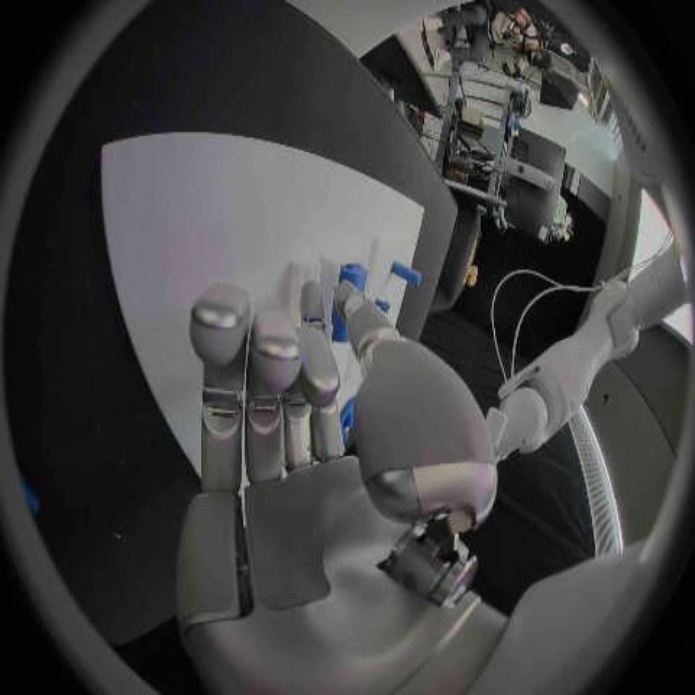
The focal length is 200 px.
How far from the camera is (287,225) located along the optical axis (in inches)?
4.71

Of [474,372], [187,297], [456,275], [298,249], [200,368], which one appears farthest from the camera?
[474,372]

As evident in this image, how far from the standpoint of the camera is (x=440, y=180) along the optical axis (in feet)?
1.020

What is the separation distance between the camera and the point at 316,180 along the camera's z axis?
12.0cm

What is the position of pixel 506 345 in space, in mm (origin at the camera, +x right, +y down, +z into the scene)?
(2553, -17, 2416)

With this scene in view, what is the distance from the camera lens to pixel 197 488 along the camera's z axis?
0.137 metres

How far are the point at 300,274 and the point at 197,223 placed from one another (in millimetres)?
82

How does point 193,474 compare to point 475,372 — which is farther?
point 475,372

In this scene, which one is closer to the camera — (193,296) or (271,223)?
(193,296)

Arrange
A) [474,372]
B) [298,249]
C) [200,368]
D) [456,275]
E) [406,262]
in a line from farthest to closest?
[474,372] > [456,275] > [406,262] > [298,249] > [200,368]

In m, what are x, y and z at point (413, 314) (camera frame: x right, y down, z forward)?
(0.194, -0.070, 0.512)

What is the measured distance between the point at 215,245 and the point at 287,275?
0.188 feet

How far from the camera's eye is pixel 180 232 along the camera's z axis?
0.071 meters

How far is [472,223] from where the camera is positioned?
1.092m

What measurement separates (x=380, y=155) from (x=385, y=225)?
6.7 centimetres

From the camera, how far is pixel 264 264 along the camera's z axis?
0.391 feet

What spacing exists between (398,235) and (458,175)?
122.3cm

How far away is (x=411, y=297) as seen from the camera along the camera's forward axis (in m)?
0.432

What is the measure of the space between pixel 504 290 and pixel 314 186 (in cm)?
327.4

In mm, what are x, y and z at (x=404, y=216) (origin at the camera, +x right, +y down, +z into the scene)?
(87, -146, 242)

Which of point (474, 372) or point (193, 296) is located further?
point (474, 372)

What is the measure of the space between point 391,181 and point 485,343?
9.320 ft

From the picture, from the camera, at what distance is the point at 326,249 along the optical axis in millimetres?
157
